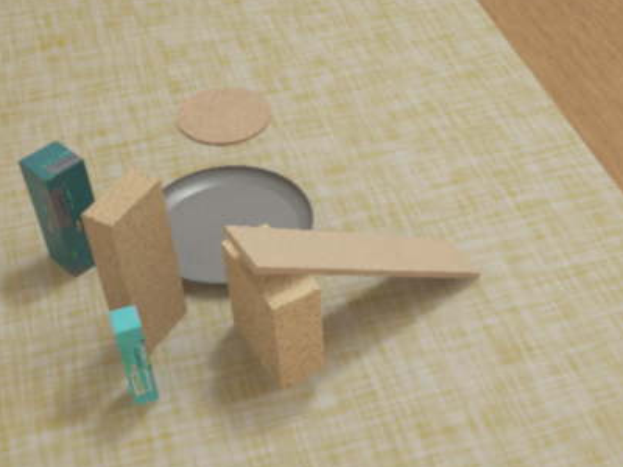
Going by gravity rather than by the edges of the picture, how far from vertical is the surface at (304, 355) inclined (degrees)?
Approx. 0 deg
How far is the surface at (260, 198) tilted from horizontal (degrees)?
Approx. 0 deg
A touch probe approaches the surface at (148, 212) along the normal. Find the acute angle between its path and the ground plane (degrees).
Approx. 0 deg
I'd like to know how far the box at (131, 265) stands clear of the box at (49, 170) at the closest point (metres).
Approx. 0.071 m
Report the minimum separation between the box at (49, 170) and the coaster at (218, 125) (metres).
Approx. 0.150 m
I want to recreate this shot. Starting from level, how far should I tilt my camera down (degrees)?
Approx. 43 deg
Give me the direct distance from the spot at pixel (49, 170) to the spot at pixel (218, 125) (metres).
Approx. 0.230 m
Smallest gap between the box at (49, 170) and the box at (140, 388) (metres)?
Approx. 0.125 m
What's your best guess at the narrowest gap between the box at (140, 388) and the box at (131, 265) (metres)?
Approx. 0.020 m
